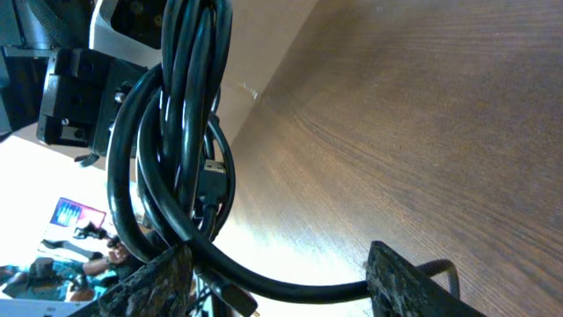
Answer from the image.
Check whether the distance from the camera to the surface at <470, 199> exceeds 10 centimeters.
yes
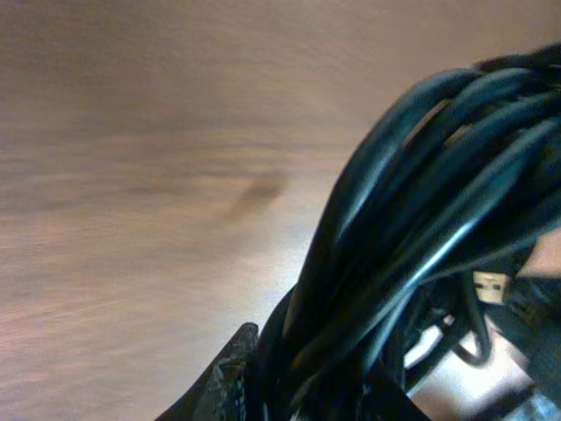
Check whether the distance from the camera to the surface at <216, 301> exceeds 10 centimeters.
yes
